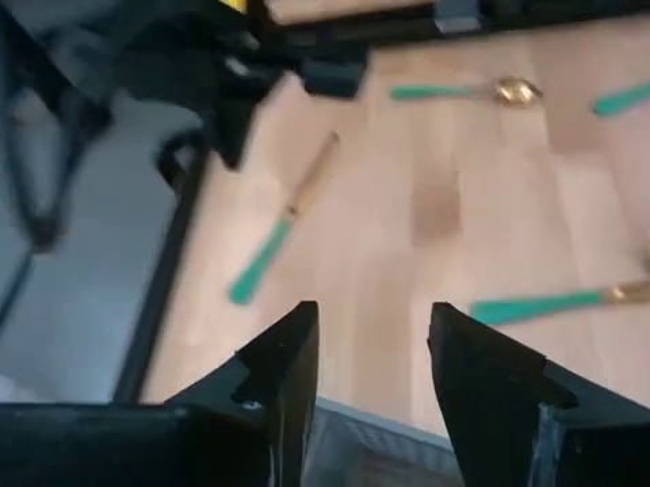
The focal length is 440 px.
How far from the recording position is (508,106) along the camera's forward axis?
0.49 meters

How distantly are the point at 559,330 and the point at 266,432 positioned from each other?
1.169ft

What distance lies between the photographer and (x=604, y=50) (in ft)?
1.65

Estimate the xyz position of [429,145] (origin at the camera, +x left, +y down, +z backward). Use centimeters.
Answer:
(-11.5, -10.8, -48.6)

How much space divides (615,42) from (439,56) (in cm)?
19.7

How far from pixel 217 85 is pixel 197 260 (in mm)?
268

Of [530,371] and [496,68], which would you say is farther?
[496,68]

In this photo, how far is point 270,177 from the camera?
51.2 centimetres

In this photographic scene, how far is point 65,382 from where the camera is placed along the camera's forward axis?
1.44m

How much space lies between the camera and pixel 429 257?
1.357 ft

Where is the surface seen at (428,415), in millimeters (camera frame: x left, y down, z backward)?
(-81, 135, -340)

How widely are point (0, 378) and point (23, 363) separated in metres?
0.39

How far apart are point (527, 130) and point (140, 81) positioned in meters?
0.39

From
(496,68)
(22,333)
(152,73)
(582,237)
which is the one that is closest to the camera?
(152,73)

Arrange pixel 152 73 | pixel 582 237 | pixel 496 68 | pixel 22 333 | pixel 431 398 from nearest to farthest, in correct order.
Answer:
pixel 152 73 → pixel 431 398 → pixel 582 237 → pixel 496 68 → pixel 22 333

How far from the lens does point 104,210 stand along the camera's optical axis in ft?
6.09

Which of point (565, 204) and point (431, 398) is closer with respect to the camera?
point (431, 398)

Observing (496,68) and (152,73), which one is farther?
(496,68)

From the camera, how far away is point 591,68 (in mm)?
494

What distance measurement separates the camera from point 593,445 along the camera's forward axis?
48mm

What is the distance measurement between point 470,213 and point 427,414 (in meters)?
0.20

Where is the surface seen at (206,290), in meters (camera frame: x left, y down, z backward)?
(0.122, 0.048, -0.448)

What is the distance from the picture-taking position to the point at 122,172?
1.97 metres
